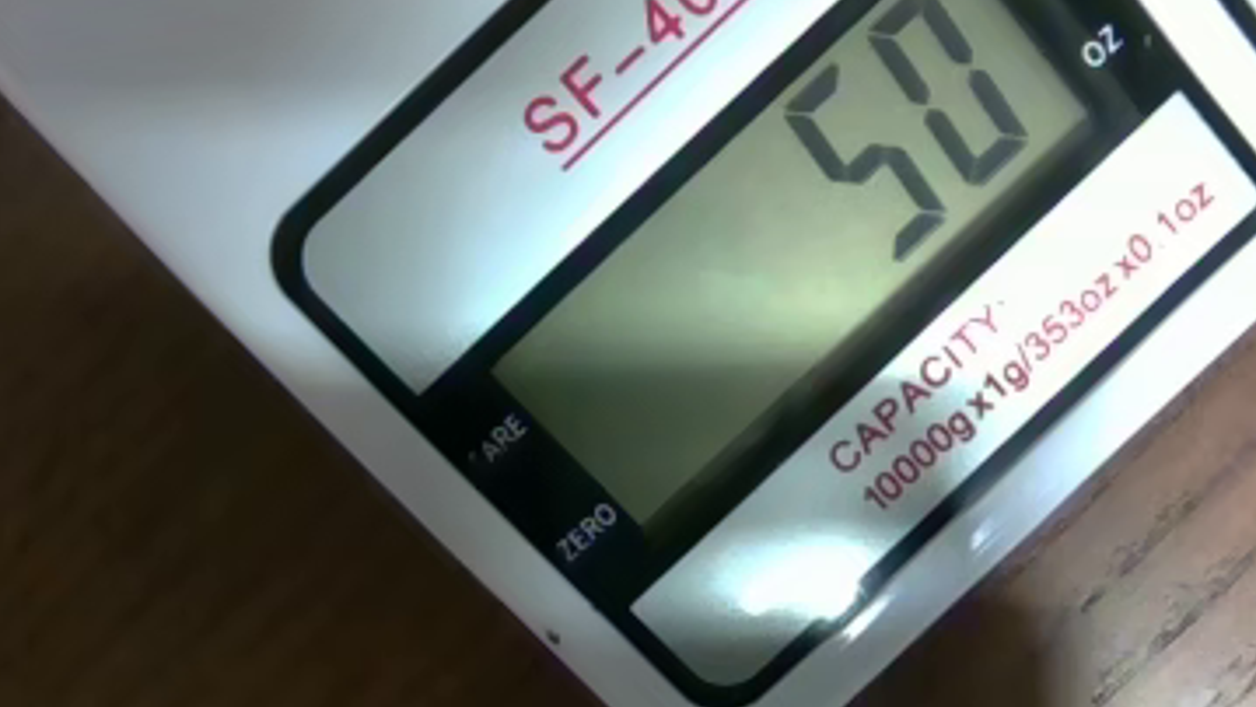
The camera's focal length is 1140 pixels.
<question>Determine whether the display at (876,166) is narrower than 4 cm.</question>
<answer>Yes.</answer>
